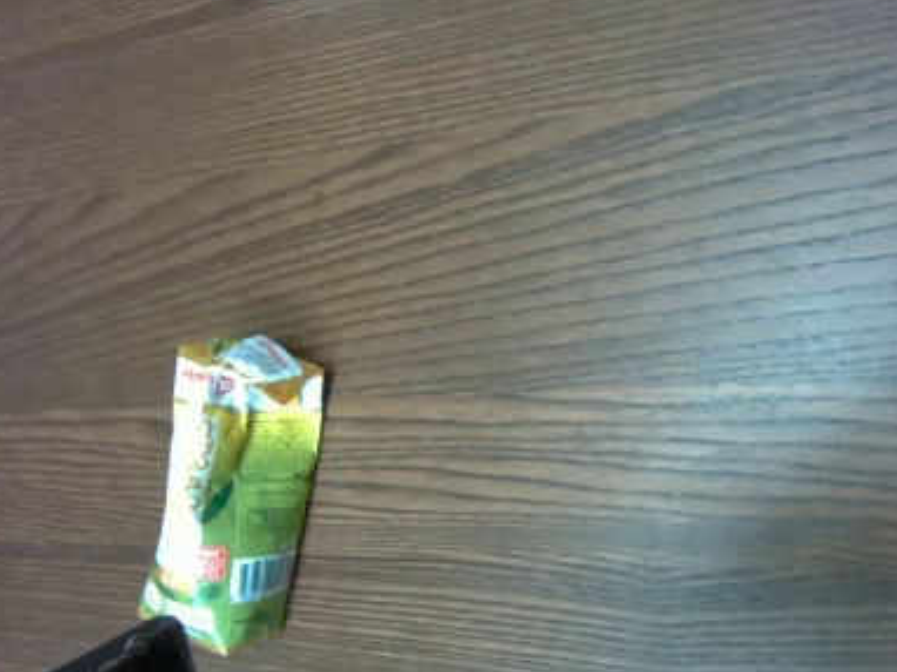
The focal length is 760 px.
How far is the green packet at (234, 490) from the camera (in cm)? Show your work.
True span ≈ 13.8 cm
Edge pixels: (211, 647), (258, 336)
Span in the image = √((258 − 211)² + (647 − 336)²) = 315 px
Distance = focal length × true span / span in the image = 760 × 13.8 / 315 = 33.3 cm
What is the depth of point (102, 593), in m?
0.40
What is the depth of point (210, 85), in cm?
39.4
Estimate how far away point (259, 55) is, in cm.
38.5
